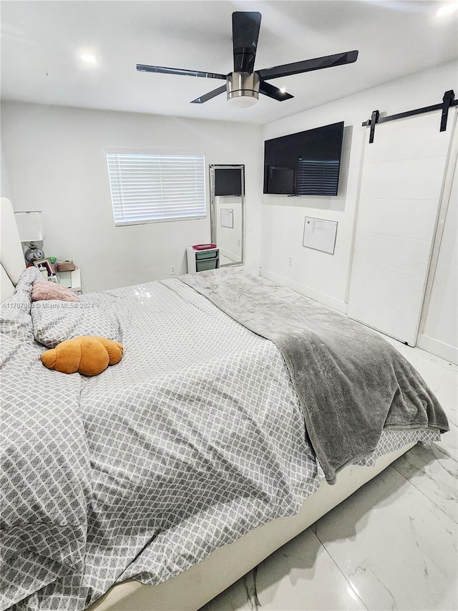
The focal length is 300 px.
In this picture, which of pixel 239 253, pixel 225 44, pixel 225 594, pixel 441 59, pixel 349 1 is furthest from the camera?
pixel 239 253

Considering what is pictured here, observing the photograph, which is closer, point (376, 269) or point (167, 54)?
point (167, 54)

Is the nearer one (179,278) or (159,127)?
(179,278)

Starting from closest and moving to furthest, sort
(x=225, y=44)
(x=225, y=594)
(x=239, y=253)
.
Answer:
(x=225, y=594)
(x=225, y=44)
(x=239, y=253)

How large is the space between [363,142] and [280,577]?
376 centimetres

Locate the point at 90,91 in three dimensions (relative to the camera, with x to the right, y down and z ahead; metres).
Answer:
(-1.33, -2.05, 2.91)

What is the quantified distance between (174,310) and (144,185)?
268cm

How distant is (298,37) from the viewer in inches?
77.9

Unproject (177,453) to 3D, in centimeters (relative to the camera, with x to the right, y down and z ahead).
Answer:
(-19, 53, 109)

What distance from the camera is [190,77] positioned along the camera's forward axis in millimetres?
2600

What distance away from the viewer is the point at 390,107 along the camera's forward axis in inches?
117

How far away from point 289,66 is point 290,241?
2917 millimetres

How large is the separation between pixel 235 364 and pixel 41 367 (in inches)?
31.8

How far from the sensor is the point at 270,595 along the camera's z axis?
4.17 ft

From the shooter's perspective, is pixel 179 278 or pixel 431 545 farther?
pixel 179 278

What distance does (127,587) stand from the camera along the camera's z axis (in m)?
0.95

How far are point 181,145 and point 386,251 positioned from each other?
301 centimetres

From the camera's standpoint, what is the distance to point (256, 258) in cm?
536

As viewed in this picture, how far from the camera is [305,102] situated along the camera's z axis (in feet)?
11.5

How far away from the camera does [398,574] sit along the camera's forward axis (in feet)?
4.38

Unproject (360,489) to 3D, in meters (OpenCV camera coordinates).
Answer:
(0.74, 1.04, 1.71)

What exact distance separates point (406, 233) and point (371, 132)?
1135mm

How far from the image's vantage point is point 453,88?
2.50 meters
